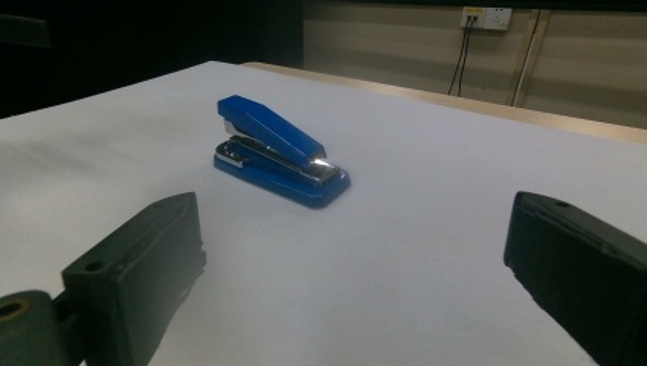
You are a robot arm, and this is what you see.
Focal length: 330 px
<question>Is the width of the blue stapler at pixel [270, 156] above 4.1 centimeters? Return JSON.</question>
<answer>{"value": true}</answer>
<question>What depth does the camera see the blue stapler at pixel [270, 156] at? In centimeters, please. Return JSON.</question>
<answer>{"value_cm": 28.4}</answer>
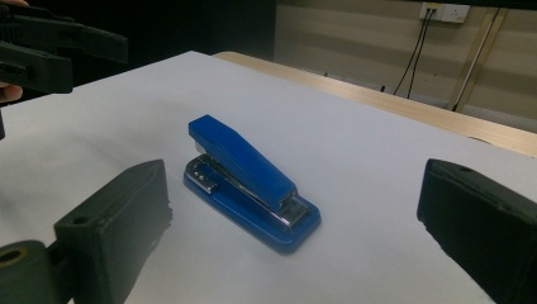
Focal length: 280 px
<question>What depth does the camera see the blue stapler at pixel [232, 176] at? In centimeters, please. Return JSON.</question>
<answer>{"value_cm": 23.5}</answer>
